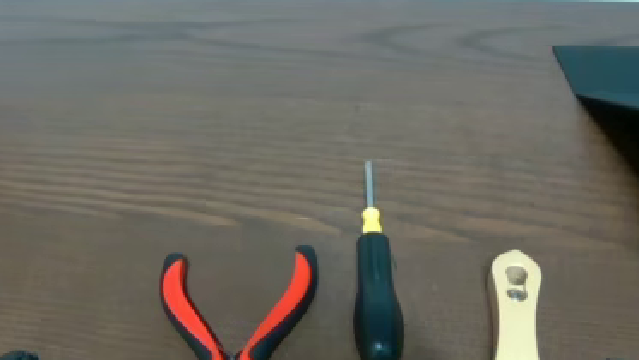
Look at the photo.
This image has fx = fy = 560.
Tell me how far into the scene the spot at pixel (475,0) sits, measured from the camera. (in cm) 59.0
Tell me how far into the scene the spot at pixel (281,191) sits, measured from the camera. (in cm) 36.5
Tell me how far into the scene the spot at pixel (247,198) sits, measured from the camera. (in cm) 36.0
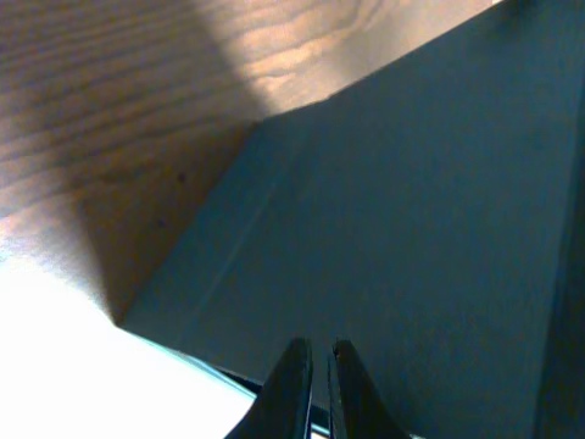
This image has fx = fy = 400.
Tell me how far into the scene the spot at pixel (161,356) sits, measured from the camera. (in cm) 29.1
Tell me how far into the scene the spot at pixel (43,338) sits, measured from the camera. (in cm) 24.4
Tell me how far into the scene the spot at pixel (492,281) sits, measured from the camera. (in cm) 9.5
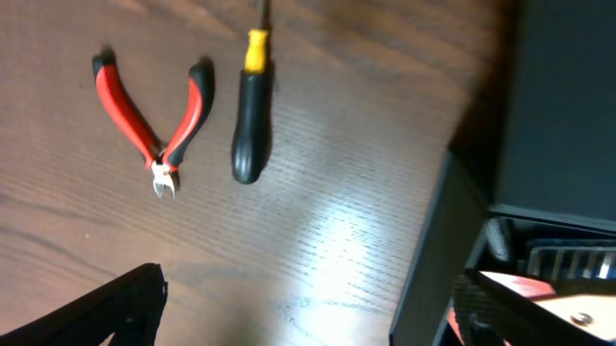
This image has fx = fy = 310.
Tell me how far into the scene the spot at pixel (193,195) sits, measured from the camera. (in cm) 25.4
Tell me how far into the scene the spot at pixel (6,192) sits, measured from the camera. (in cm) 29.1
Tell me how far into the scene the spot at pixel (132,266) sits, measured from the camera. (in cm) 30.2
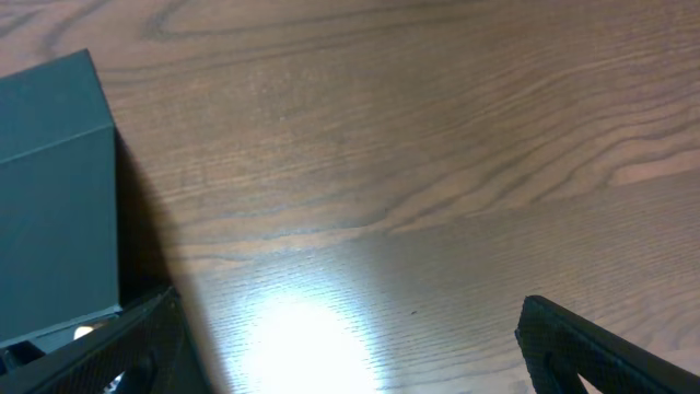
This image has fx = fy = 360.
Tell me how far into the scene the spot at pixel (598,187) sits, measured from the camera. (in cm) 34.9
Tell me how far into the scene the spot at pixel (567,299) sits, measured from the camera. (in cm) 35.8
Tell me how far into the scene the spot at pixel (607,292) sits, measured from the camera. (in cm) 35.7
